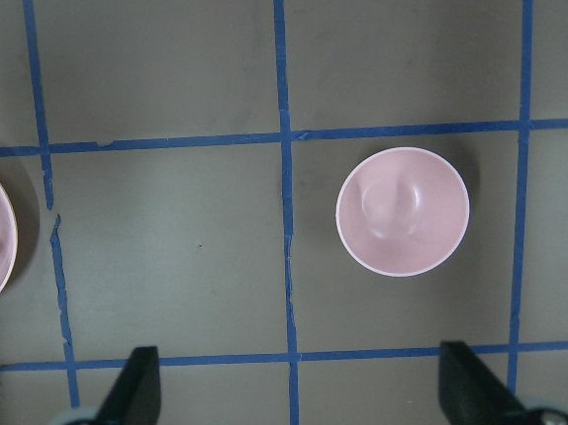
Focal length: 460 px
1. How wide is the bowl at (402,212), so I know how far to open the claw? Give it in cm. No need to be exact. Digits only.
12
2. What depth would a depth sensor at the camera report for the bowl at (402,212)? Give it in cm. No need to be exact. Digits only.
46
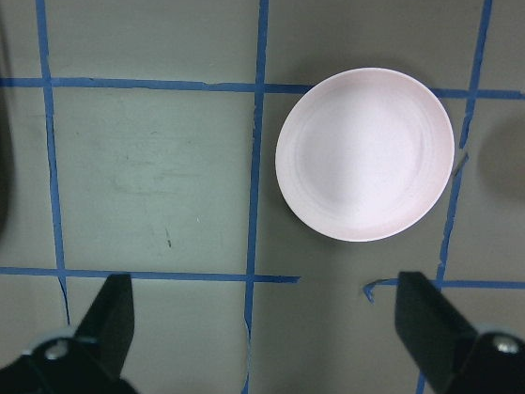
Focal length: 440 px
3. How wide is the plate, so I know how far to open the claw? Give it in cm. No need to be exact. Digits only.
20
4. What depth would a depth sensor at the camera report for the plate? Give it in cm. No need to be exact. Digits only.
50
